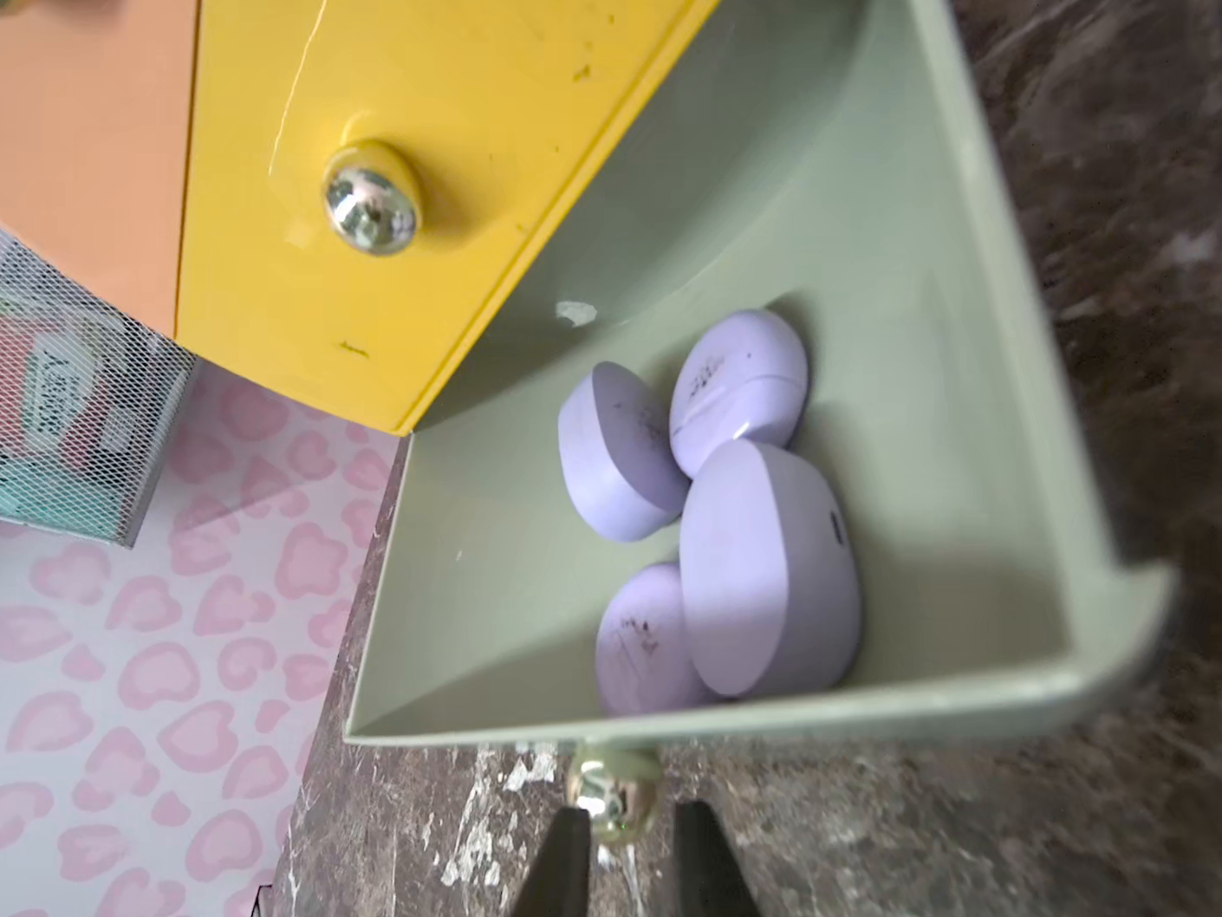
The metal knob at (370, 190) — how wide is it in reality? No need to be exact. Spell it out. two centimetres
